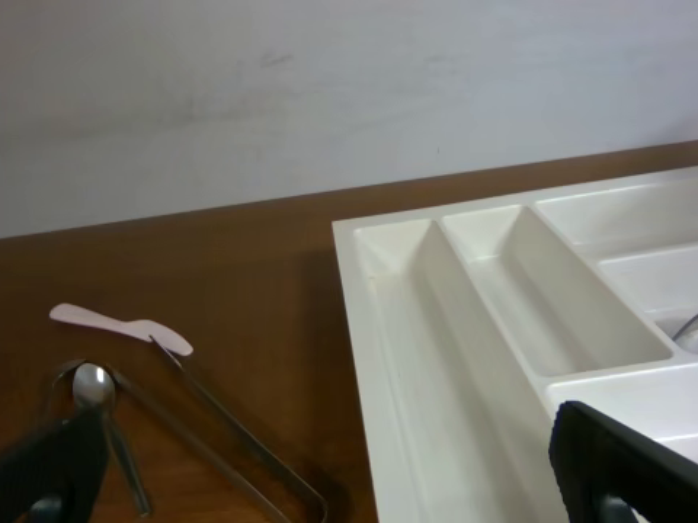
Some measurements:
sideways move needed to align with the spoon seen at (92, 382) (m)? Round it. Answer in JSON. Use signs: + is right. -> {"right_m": -0.17}
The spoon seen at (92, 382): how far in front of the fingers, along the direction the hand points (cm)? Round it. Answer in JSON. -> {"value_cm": 20}
